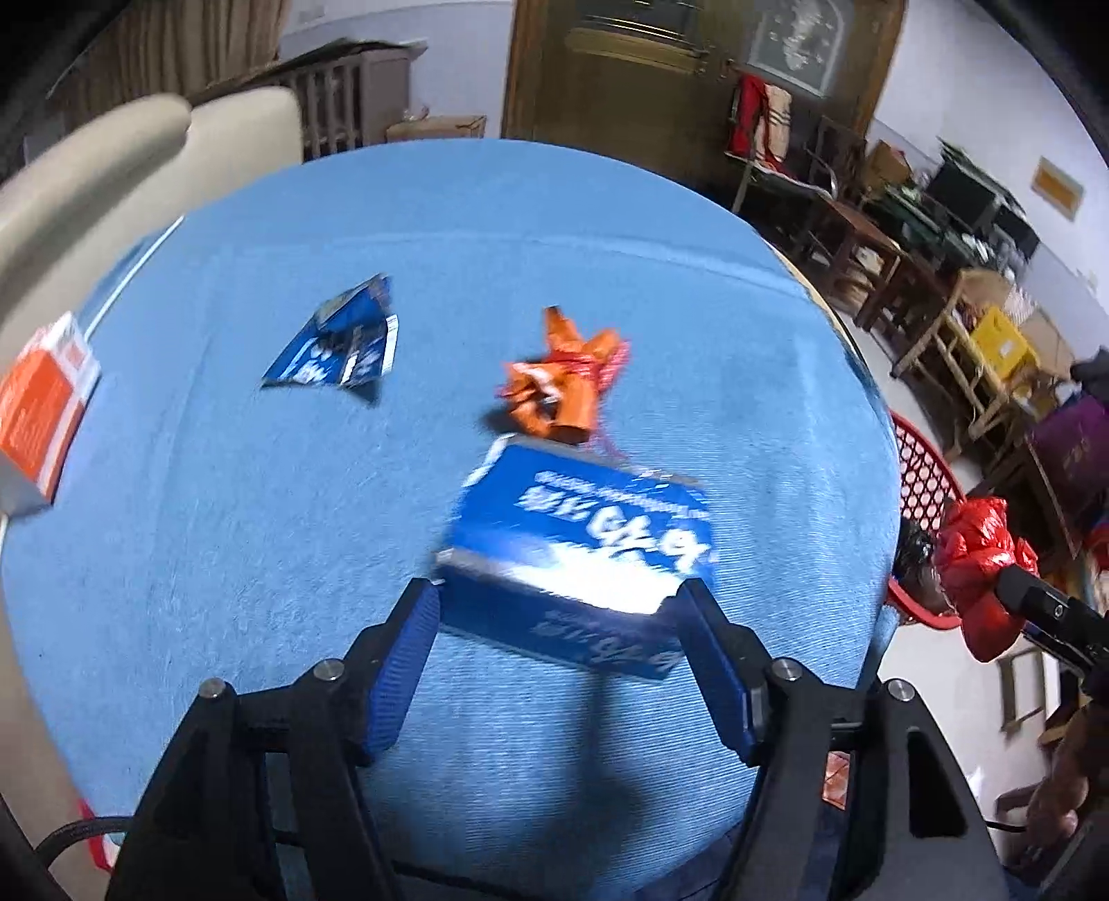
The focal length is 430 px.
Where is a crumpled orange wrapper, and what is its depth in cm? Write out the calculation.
Pixel: (562, 396)
Opposite edges: (512, 363), (601, 398)
Size in the image = √((601 - 512)² + (398 - 363)²) = 96 px
True size ≈ 4.3 cm
Distance = focal length × true size / size in the image = 430 × 4.3 / 96 = 19.3 cm
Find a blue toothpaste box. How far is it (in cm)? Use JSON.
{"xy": [583, 541], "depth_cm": 12.6}
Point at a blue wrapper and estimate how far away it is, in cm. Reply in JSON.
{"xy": [340, 347], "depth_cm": 20.6}
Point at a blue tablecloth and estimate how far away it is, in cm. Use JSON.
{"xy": [486, 229], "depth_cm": 30.5}
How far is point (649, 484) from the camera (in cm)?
14.2
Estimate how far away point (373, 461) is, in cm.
17.3
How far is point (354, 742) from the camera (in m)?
0.056
